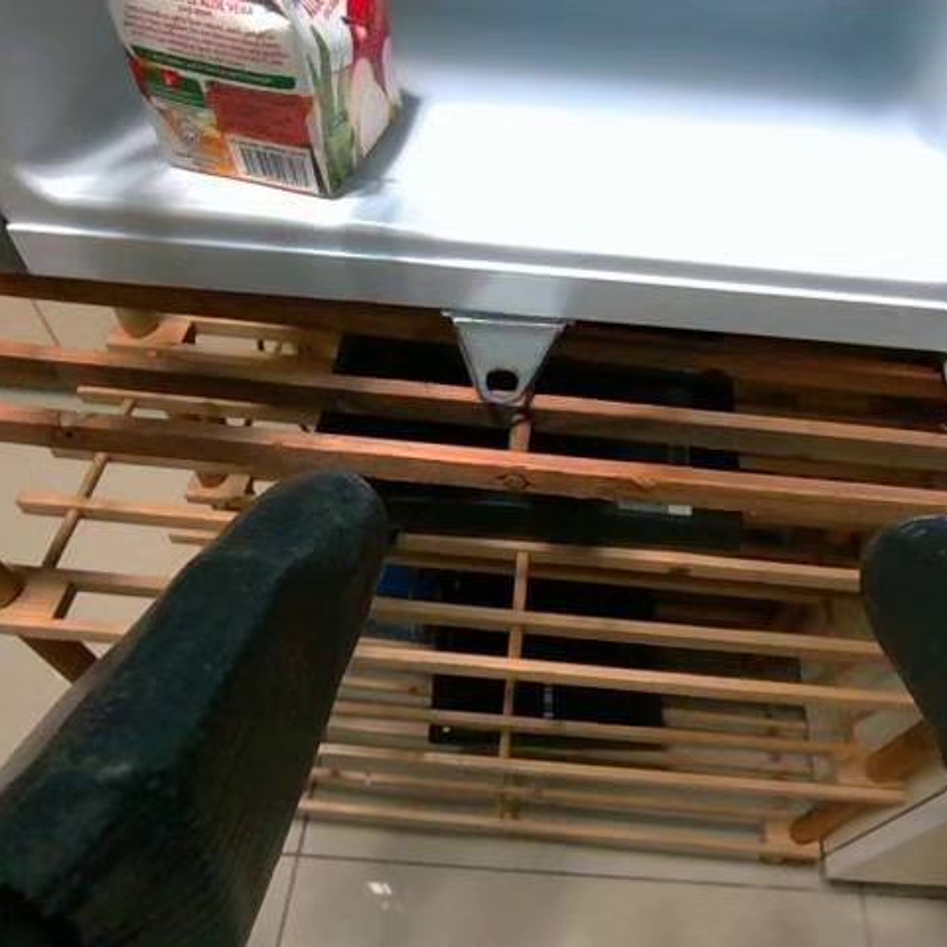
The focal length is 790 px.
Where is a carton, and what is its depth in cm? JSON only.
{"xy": [265, 89], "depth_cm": 25.7}
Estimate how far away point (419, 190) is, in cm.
29.6
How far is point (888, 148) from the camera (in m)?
0.328
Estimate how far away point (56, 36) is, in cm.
28.4
